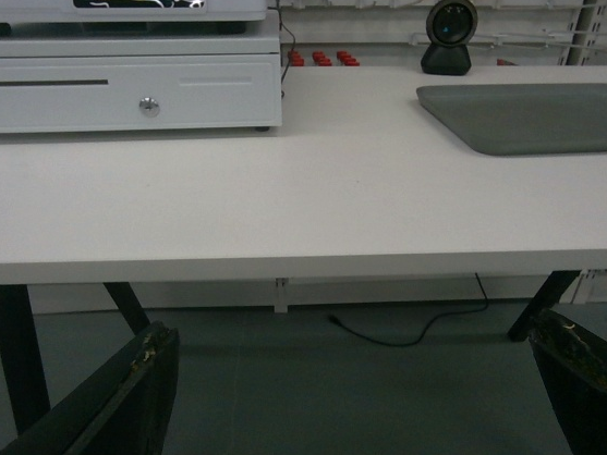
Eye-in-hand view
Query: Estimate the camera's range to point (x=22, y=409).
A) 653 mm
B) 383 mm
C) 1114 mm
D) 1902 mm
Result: A
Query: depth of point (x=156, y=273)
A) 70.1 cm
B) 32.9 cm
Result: B
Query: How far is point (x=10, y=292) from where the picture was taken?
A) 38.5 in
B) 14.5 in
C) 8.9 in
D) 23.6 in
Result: D
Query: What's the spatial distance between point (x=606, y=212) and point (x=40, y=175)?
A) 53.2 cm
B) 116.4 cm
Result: A
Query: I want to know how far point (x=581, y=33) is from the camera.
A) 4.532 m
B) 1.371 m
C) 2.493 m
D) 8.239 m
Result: B
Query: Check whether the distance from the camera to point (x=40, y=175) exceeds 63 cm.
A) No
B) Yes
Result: A
